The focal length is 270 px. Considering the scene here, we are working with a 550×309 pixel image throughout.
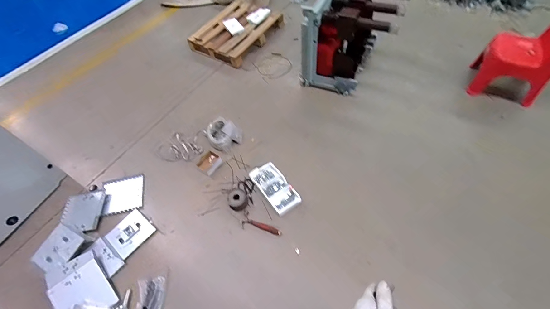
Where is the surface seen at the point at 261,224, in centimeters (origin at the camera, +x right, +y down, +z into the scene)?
(-7.4, 38.4, 148.9)

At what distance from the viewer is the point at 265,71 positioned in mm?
2193

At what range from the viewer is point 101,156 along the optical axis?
1891 millimetres

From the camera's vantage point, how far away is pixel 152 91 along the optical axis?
239.3 cm

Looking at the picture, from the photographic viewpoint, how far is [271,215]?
4.926 feet

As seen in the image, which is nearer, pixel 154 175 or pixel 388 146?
pixel 154 175

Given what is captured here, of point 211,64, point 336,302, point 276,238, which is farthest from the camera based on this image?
point 211,64

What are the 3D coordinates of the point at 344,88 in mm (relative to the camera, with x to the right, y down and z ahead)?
(502, -479, 1948)

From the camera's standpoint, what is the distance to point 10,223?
5.013 feet

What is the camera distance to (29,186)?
63.66 inches

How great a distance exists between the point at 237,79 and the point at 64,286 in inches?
66.69

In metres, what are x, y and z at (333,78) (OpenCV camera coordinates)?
(0.421, -0.544, 1.935)

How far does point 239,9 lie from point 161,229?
84.65 inches

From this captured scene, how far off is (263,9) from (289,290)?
7.337ft

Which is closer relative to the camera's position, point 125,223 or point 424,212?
point 125,223

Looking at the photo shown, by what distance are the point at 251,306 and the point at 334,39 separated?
1748 mm

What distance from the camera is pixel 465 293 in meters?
1.60

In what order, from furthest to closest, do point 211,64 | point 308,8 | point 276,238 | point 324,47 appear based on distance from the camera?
point 211,64 > point 324,47 > point 308,8 > point 276,238

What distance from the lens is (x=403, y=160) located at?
193.3 cm

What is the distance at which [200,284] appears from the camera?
4.499 ft

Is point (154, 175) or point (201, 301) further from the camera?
point (154, 175)

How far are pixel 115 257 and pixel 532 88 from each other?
2735 mm

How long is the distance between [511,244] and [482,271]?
0.22 meters
